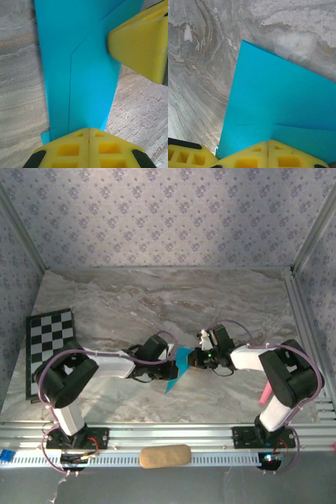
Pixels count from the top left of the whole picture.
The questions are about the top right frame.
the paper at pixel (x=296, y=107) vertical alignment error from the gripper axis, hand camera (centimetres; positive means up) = +3
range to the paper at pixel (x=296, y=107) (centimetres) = 8
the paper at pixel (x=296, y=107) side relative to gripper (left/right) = right
